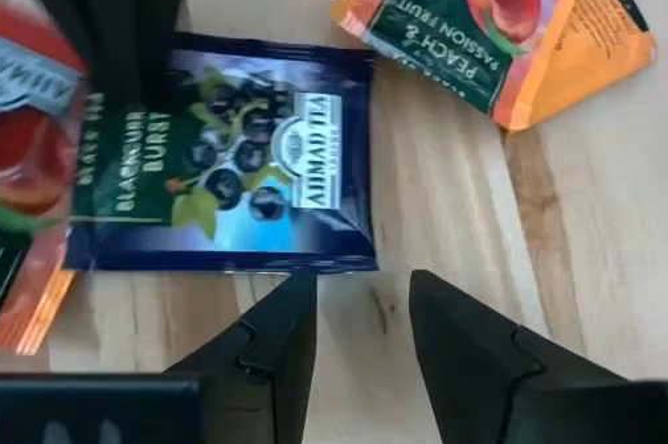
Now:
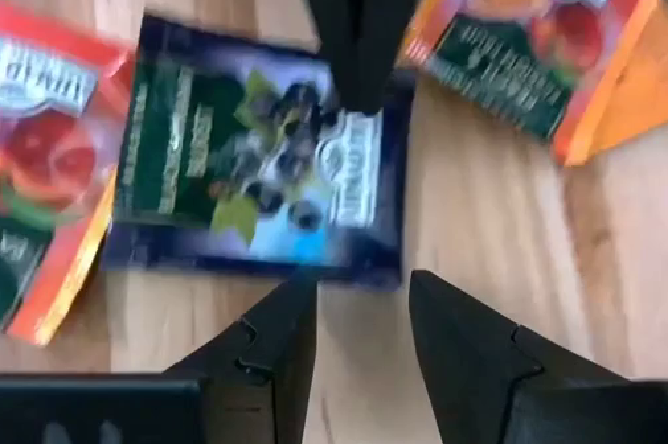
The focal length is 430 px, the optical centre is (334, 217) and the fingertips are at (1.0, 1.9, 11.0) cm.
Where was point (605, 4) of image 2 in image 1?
out of view
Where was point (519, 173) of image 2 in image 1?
[463, 144]
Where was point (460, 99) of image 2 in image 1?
[401, 71]
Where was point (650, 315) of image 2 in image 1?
[597, 276]
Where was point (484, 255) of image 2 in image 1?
[434, 230]
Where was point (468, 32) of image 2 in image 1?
[405, 1]
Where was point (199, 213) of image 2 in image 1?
[158, 209]
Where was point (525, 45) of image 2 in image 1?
[462, 14]
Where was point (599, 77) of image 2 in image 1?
[537, 44]
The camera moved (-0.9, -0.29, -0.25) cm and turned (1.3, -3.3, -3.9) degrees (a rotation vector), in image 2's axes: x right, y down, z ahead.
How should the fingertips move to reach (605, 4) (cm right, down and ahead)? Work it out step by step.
In image 1: out of view, so can't triangulate
Depth: about 13.9 cm
Right of the camera: about 8.9 cm
Down from the camera: about -7.0 cm
Offset = (right, down, depth) - fingertips = (8.9, -7.0, 13.9) - (1.0, 1.9, 11.0) = (7.9, -8.9, 2.9) cm
Would closing now pinch that exact spot? no
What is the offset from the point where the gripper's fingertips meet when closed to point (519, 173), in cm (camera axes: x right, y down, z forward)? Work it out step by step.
In image 1: (463, 144)
Lens distortion: small
With the camera's turn undone = (463, 144) rotated by (-1.3, 3.3, 3.9) degrees = (494, 163)
Parallax in x = 494 - 519 = -25 px
Pixels from centre = 494 - 334 = 160 px
Depth = (focal length * move right - pixels from centre * move ahead) / parallax = (430 * (-0.9) - 160 * (-0.25)) / (-25) = (-387 - (-40)) / (-25) = -347 / (-25) = 13.9 cm
Right of the camera = (x - centre x) * depth / focal length = (519 - 334) * 13.9 / 430 = 6.0 cm
Down from the camera = (y - centre y) * depth / focal length = (173 - 217) * 13.9 / 430 = -1.4 cm
Offset = (right, down, depth) - fingertips = (6.0, -1.4, 13.9) - (1.0, 1.9, 11.0) = (5.0, -3.3, 2.9) cm
Would closing now pinch that exact spot? no
